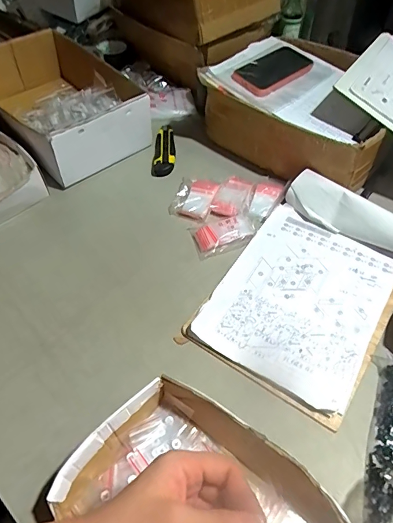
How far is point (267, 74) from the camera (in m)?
0.706
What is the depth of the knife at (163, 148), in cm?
75.8
